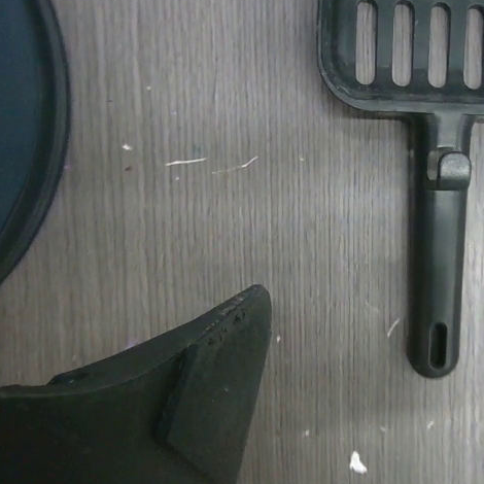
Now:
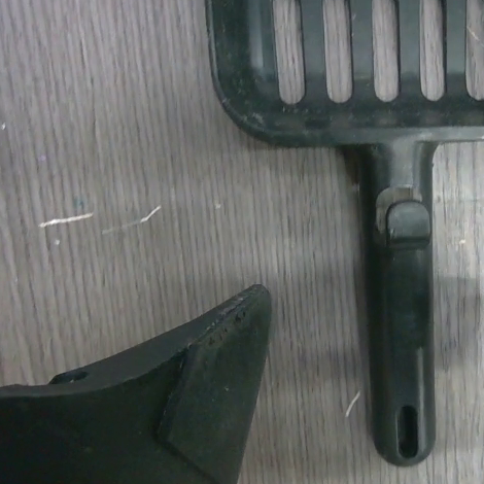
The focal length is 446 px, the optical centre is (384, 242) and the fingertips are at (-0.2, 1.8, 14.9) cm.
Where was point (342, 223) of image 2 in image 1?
[395, 179]
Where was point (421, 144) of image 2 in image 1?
[464, 116]
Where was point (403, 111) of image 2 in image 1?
[449, 94]
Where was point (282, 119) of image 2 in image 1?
[359, 93]
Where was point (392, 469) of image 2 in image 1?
[422, 381]
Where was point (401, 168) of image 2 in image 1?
[447, 132]
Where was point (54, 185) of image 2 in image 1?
[180, 135]
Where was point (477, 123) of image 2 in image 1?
out of view
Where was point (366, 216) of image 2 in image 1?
[417, 171]
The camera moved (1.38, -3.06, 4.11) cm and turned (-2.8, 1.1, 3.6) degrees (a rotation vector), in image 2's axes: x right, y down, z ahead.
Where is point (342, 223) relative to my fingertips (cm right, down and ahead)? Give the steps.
In image 1: (395, 179)
Lens distortion: small
Without the rotation = (395, 179) rotated by (2.8, -1.1, -3.6) degrees = (382, 156)
Disparity in y = 156 - 223 = -67 px
Pixels from centre = 156 - 242 = -86 px
Depth = (focal length × move down - pixels from centre × move ahead) / disparity = (446 × (-3.06) - (-86) × 4.11) / (-67) = (-1364.76 - (-353.46)) / (-67) = -1011.3 / (-67) = 15.1 cm
Right of the camera = (x - centre x) × depth / focal length = (342 - 384) × 15.1 / 446 = -1.4 cm
Down from the camera = (y - centre y) × depth / focal length = (223 - 242) × 15.1 / 446 = -0.6 cm
From the fingertips = (right, down, depth) - fingertips = (-1.4, -0.6, 15.1) - (-0.2, 1.8, 14.9) = (-1.2, -2.4, 0.2) cm
Is that point where the fingertips would close? no
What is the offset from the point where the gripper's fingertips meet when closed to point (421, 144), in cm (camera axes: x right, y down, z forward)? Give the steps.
In image 1: (464, 116)
Lens distortion: small
Without the rotation = (464, 116) rotated by (2.8, -1.1, -3.6) degrees = (448, 88)
Disparity in y = 88 - 144 = -56 px
Pixels from centre = 88 - 242 = -154 px
Depth = (focal length × move down - pixels from centre × move ahead) / disparity = (446 × (-3.06) - (-154) × 4.11) / (-56) = (-1364.76 - (-632.94)) / (-56) = -731.82 / (-56) = 13.1 cm
Right of the camera = (x - centre x) × depth / focal length = (421 - 384) × 13.1 / 446 = 1.1 cm
Down from the camera = (y - centre y) × depth / focal length = (144 - 242) × 13.1 / 446 = -2.9 cm
From the fingertips = (right, down, depth) - fingertips = (1.1, -2.9, 13.1) - (-0.2, 1.8, 14.9) = (1.3, -4.7, -1.8) cm
Is that point where the fingertips would close? no
